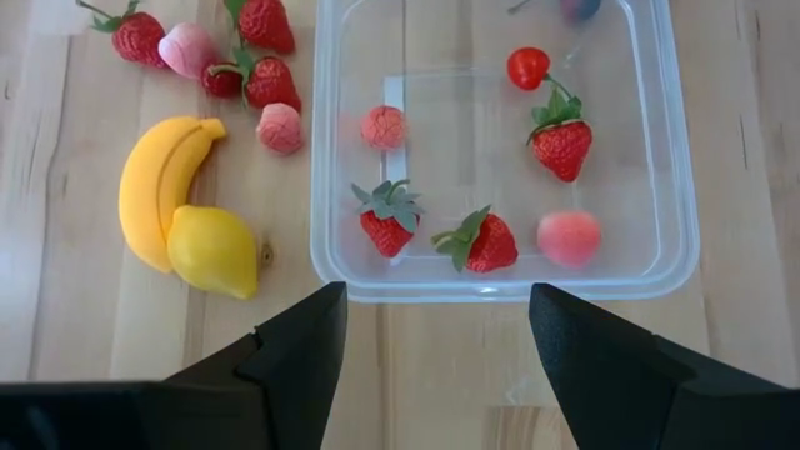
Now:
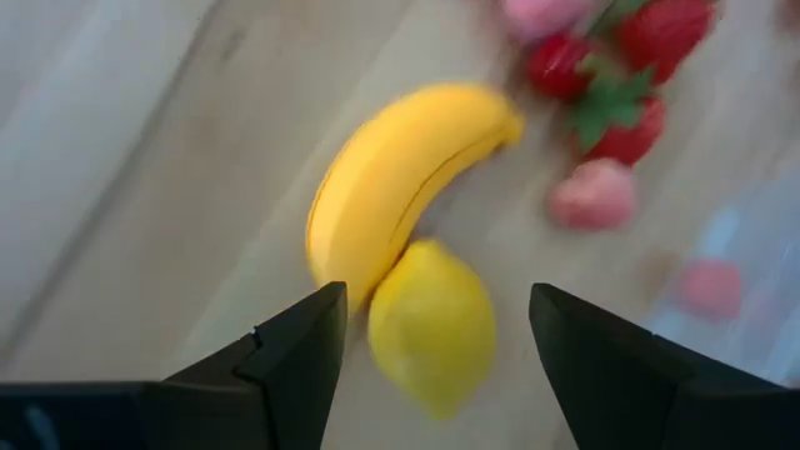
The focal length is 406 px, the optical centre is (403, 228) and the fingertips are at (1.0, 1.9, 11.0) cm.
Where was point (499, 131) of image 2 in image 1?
[197, 131]
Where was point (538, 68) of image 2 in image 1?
[207, 87]
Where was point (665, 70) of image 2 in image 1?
[284, 38]
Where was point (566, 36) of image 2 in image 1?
[212, 62]
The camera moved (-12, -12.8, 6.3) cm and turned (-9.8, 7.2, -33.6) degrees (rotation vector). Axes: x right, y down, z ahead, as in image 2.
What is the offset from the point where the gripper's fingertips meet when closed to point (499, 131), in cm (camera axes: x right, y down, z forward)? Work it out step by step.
In image 1: (197, 131)
Lens distortion: small
With the camera's turn undone = (197, 131) rotated by (9.8, -7.2, 33.6) degrees = (236, -84)
Disparity in x = 236 - 499 = -263 px
Pixels from centre = 236 - 403 = -167 px
Depth = (focal length · move right - pixels from centre · move ahead) / disparity = (406 · (-12) - (-167) · 6.3) / (-263) = (-4872 - (-1052.1)) / (-263) = -3819.9 / (-263) = 14.5 cm
Right of the camera = (x - centre x) · depth / focal length = (499 - 403) · 14.5 / 406 = 3.4 cm
Down from the camera = (y - centre y) · depth / focal length = (131 - 228) · 14.5 / 406 = -3.5 cm
Offset = (right, down, depth) - fingertips = (3.4, -3.5, 14.5) - (1.0, 1.9, 11.0) = (2.4, -5.4, 3.5) cm
Between the fingers? no
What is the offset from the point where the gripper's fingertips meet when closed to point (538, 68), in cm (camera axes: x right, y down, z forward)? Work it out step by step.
In image 1: (207, 87)
Lens distortion: small
With the camera's turn undone = (207, 87) rotated by (9.8, -7.2, 33.6) degrees = (273, -124)
Disparity in x = 273 - 538 = -265 px
Pixels from centre = 273 - 403 = -130 px
Depth = (focal length · move right - pixels from centre · move ahead) / disparity = (406 · (-12) - (-130) · 6.3) / (-265) = (-4872 - (-819)) / (-265) = -4053 / (-265) = 15.3 cm
Right of the camera = (x - centre x) · depth / focal length = (538 - 403) · 15.3 / 406 = 5.1 cm
Down from the camera = (y - centre y) · depth / focal length = (68 - 228) · 15.3 / 406 = -6.0 cm
Offset = (right, down, depth) - fingertips = (5.1, -6.0, 15.3) - (1.0, 1.9, 11.0) = (4.1, -7.9, 4.3) cm
Between the fingers? no
